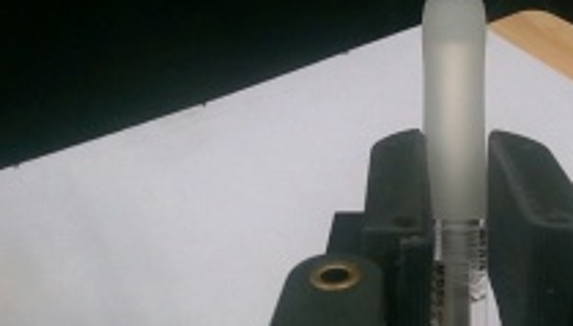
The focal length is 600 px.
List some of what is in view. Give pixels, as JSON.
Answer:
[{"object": "clear pen", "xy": [456, 127]}]

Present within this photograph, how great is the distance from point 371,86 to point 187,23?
36.0cm

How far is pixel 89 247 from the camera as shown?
14.48 inches

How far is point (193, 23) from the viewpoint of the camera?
75.6cm

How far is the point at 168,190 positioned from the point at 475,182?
0.330 meters

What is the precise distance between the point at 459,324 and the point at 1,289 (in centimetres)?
32.5

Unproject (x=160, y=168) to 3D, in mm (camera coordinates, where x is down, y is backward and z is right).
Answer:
(3, -417, -81)

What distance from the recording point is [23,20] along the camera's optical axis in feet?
2.148

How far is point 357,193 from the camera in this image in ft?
1.226

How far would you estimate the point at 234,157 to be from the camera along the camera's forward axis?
41.6 cm

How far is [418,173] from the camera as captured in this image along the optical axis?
8.2 cm

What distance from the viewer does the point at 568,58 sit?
49.1 cm

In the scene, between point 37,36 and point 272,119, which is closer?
point 272,119

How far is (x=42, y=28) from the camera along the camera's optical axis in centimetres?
66.7

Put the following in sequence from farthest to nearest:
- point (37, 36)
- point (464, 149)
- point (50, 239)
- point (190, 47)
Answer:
point (190, 47) > point (37, 36) > point (50, 239) > point (464, 149)

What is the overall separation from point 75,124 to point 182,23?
0.170 m

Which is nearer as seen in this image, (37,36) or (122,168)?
(122,168)

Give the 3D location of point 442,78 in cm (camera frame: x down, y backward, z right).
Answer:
(-1.2, -8.4, 2.3)
